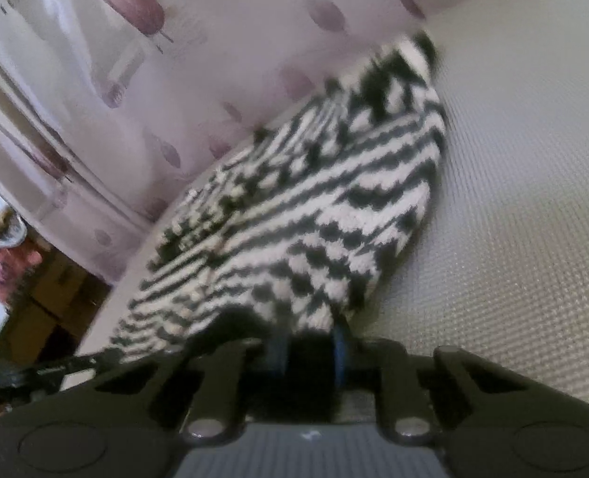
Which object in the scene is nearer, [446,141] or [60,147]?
[446,141]

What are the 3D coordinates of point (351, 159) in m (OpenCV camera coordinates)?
(0.045, -0.064, 0.273)

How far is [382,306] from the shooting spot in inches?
6.32

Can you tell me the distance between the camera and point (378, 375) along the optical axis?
76 millimetres

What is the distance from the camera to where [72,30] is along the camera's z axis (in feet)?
1.933

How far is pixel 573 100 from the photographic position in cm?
14.5

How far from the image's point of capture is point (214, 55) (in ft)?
1.978

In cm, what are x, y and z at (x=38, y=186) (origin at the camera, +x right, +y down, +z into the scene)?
(-92.5, -19.0, 101.2)

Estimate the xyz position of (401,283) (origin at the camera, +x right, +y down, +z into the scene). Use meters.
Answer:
(0.051, 0.021, 0.161)

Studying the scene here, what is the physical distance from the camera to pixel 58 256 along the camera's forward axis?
1.077 metres

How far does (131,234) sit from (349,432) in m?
1.136

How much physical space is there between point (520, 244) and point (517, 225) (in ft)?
0.037

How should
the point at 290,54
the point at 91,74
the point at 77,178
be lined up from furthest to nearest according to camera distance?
1. the point at 77,178
2. the point at 91,74
3. the point at 290,54

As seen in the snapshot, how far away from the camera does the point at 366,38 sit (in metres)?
0.526

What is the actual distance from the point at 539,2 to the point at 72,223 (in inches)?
54.56

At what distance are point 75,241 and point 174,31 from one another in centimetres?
87.8

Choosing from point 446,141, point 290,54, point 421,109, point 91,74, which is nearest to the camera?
point 446,141

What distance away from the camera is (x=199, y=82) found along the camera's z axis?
655 millimetres

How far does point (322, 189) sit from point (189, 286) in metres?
0.165

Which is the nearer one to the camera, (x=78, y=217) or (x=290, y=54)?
(x=290, y=54)

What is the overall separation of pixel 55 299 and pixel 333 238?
1.217m

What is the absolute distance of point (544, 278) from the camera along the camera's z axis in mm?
106

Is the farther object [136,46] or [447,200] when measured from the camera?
[136,46]
